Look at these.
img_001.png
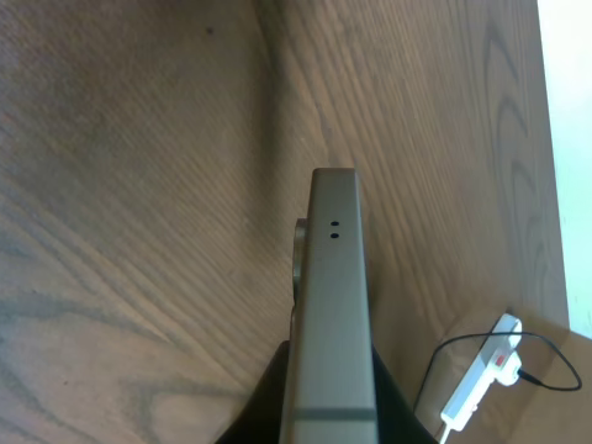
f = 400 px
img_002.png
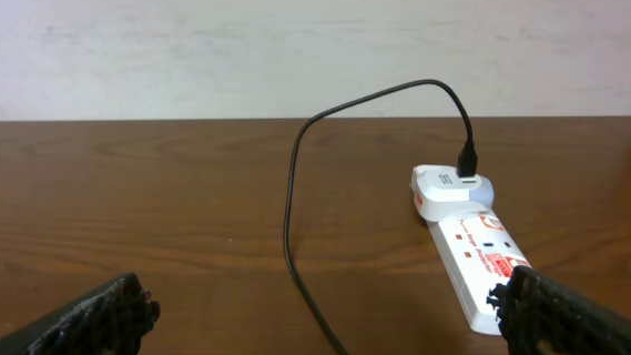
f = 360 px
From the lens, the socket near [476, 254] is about 11.7 inches away.
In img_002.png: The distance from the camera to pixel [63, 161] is 19.8 inches.
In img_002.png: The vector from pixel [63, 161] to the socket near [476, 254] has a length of 21.1 inches.
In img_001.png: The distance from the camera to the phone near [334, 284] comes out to 3.6 inches.
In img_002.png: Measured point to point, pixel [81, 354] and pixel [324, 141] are 18.6 inches apart.
